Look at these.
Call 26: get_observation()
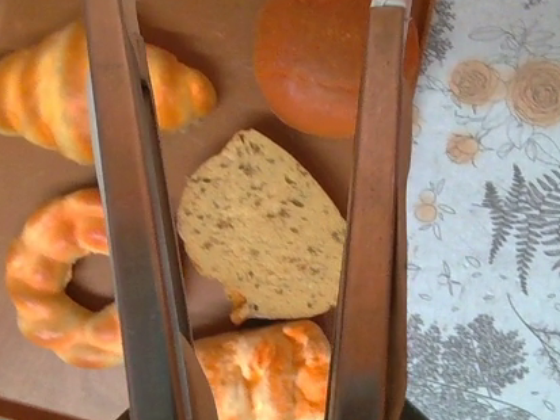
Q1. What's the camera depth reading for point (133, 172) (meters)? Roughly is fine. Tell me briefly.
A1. Point (133, 172) appears at a camera distance of 0.08 m.

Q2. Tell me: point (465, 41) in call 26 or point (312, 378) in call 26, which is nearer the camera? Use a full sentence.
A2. From the camera's viewpoint, the closer of point (465, 41) in call 26 and point (312, 378) in call 26 is point (312, 378) in call 26.

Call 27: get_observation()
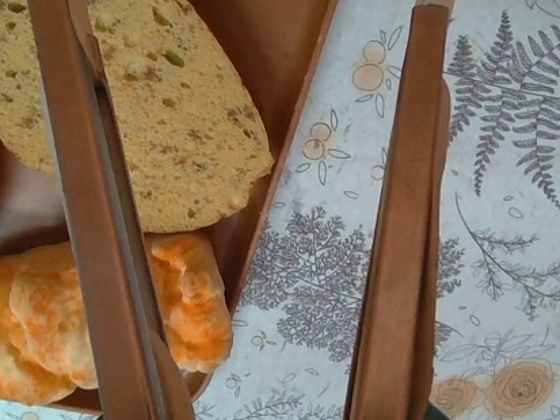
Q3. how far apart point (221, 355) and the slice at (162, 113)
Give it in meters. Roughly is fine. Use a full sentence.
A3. The slice at (162, 113) lies at a distance from point (221, 355) of about 0.10 m.

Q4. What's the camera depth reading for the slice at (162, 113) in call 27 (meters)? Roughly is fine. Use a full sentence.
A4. Looking through the camera, the slice at (162, 113) in call 27 is about 0.19 m away.

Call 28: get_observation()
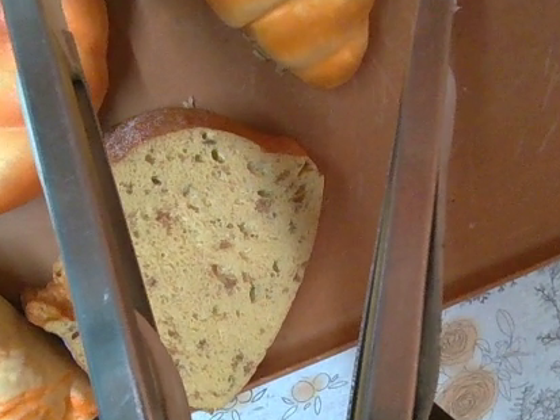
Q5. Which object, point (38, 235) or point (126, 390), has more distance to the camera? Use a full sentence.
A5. Between point (126, 390) and point (38, 235), the one that lies farther from the camera is point (38, 235).

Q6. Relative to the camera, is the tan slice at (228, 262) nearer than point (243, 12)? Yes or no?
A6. No

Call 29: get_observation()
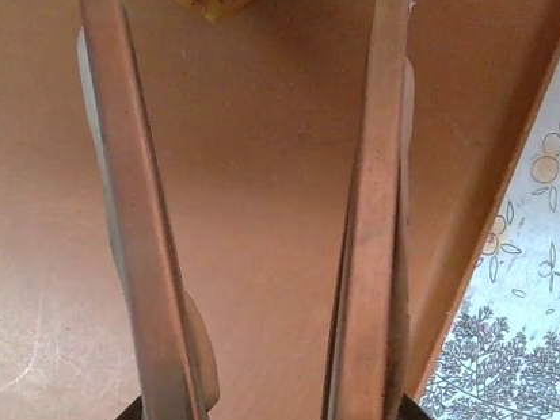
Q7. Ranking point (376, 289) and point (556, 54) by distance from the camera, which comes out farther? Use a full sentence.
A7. Of the two, point (376, 289) and point (556, 54), the farther is point (556, 54).

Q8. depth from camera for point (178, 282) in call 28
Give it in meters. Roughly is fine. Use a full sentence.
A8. Measured from the camera, point (178, 282) in call 28 is 0.18 m away.

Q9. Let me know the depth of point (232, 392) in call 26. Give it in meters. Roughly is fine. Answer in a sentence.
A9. The distance from the camera to point (232, 392) in call 26 comes out to 0.27 m.

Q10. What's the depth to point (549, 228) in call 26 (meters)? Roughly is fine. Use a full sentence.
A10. From where the picture was taken, point (549, 228) in call 26 is about 0.32 m away.

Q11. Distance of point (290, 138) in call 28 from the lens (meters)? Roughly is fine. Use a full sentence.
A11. From where the picture was taken, point (290, 138) in call 28 is about 0.19 m away.

